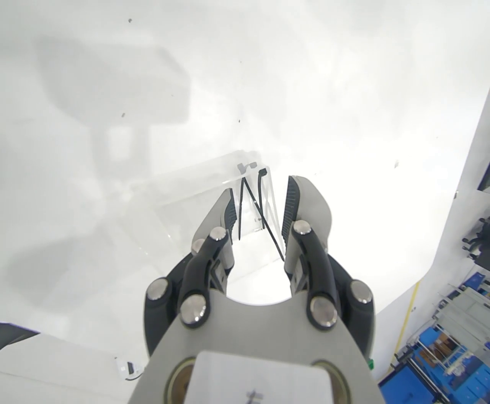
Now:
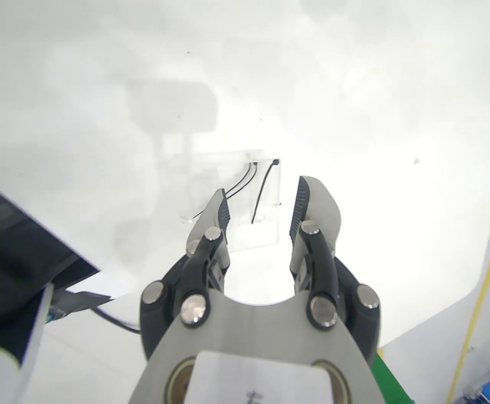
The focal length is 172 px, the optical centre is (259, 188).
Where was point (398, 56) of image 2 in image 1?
[391, 53]
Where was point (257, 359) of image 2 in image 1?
on the gripper
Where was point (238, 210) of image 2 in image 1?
hidden
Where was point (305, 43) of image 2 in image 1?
[294, 25]
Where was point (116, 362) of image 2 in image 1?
[81, 377]
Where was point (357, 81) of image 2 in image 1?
[349, 79]
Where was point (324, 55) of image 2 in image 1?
[316, 43]
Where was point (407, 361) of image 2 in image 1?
hidden
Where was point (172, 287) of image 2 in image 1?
on the gripper
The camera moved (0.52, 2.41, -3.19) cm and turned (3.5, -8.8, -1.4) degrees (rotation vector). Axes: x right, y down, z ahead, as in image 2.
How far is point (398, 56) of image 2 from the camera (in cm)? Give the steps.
In image 1: (391, 53)
Lens distortion: small
Corrected for the turn = (391, 53) rotated by (-3.5, 8.8, 1.4) degrees = (434, 55)
Parallax in x = 434 − 398 = 36 px
Pixels from centre = 434 − 259 = 175 px
Depth = (focal length × move right − pixels from centre × move ahead) ÷ parallax = (172 × 0.52 − 175 × (-3.19)) ÷ 36 = (89.44 − (-558.25)) ÷ 36 = 647.69 ÷ 36 = 18.0 cm
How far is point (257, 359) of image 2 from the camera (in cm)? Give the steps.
In image 1: it moves with the camera, so can't triangulate
Depth by eye ≈ 4.6 cm
